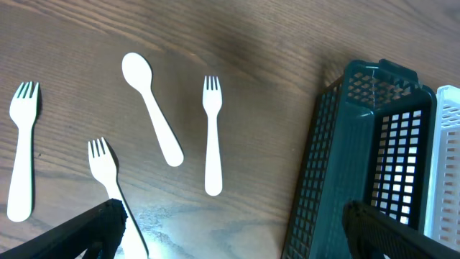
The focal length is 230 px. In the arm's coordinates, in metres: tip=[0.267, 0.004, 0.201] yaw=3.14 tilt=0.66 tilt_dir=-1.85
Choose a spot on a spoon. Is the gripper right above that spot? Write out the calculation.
Spoon: at (136, 68)
Where the gripper would land: (196, 183)
Error right in the picture ~ -0.084 m
Error up in the picture ~ 0.147 m
Picture right, in the arm's axes = (cos(yaw), sin(yaw)) = (cos(3.14), sin(3.14)) = (-1.000, 0.002)
Picture up, in the arm's axes = (-sin(yaw), cos(yaw)) = (-0.002, -1.000)
Move = error right * picture right + error up * picture up = -0.084 * (-1.000, 0.002) + 0.147 * (-0.002, -1.000) = (0.084, -0.147) m
Target = tip + move = (0.267, 0.004) + (0.084, -0.147) = (0.351, -0.143) m
Distance to move = sqrt(0.084**2 + (-0.147)**2) = 0.169 m
Lined up (within 0.02 m)? 0.169 >= 0.02, so no
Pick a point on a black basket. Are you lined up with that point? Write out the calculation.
Black basket: at (368, 154)
Where the gripper would land: (196, 183)
Error right in the picture ~ 0.254 m
Error up in the picture ~ 0.042 m
Picture right, in the arm's axes = (cos(yaw), sin(yaw)) = (cos(3.14), sin(3.14)) = (-1.000, 0.002)
Picture up, in the arm's axes = (-sin(yaw), cos(yaw)) = (-0.002, -1.000)
Move = error right * picture right + error up * picture up = 0.254 * (-1.000, 0.002) + 0.042 * (-0.002, -1.000) = (-0.254, -0.041) m
Target = tip + move = (0.267, 0.004) + (-0.254, -0.041) = (0.013, -0.037) m
Distance to move = sqrt((-0.254)**2 + (-0.041)**2) = 0.257 m
Lined up (within 0.02 m)? 0.257 >= 0.02, so no
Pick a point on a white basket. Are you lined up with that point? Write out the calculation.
White basket: at (443, 205)
Where the gripper would land: (196, 183)
Error right in the picture ~ 0.368 m
Error up in the picture ~ -0.032 m
Picture right, in the arm's axes = (cos(yaw), sin(yaw)) = (cos(3.14), sin(3.14)) = (-1.000, 0.002)
Picture up, in the arm's axes = (-sin(yaw), cos(yaw)) = (-0.002, -1.000)
Move = error right * picture right + error up * picture up = 0.368 * (-1.000, 0.002) + (-0.032) * (-0.002, -1.000) = (-0.368, 0.033) m
Target = tip + move = (0.267, 0.004) + (-0.368, 0.033) = (-0.101, 0.037) m
Distance to move = sqrt((-0.368)**2 + 0.033**2) = 0.369 m
Lined up (within 0.02 m)? 0.369 >= 0.02, so no
